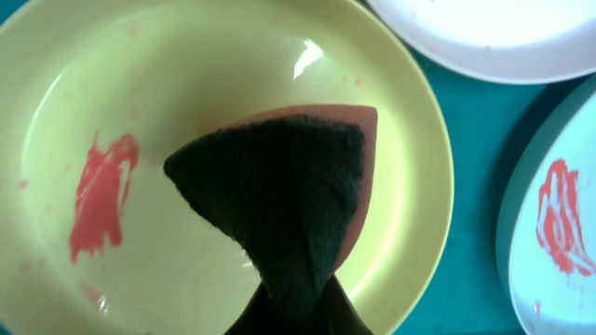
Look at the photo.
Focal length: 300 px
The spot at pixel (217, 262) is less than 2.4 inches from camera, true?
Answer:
No.
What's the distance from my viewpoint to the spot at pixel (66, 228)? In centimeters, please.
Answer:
About 12.7 centimeters.
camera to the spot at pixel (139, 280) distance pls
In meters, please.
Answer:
About 0.140 meters.
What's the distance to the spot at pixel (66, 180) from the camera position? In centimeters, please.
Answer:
About 12.2 centimeters.
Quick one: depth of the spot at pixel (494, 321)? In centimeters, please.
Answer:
About 17.9 centimeters.
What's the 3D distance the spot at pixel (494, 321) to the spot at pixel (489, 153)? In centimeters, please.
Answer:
About 10.7 centimeters.
